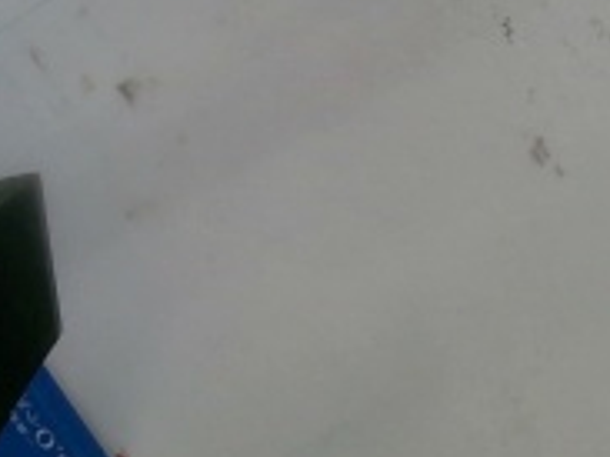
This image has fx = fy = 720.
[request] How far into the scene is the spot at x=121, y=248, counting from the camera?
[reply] about 25.0 cm
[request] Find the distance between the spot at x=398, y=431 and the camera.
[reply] about 26.5 cm
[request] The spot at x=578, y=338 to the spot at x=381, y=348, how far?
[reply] about 7.1 cm
